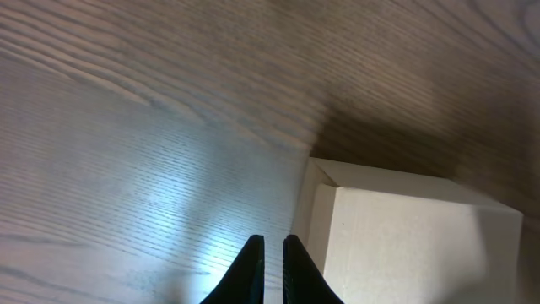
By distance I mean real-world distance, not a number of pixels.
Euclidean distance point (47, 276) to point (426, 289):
416mm
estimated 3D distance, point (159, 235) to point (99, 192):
82mm
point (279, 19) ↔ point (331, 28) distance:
56mm
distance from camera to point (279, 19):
280mm
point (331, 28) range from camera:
289mm
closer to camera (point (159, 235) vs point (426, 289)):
Point (426, 289)
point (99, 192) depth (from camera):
302mm
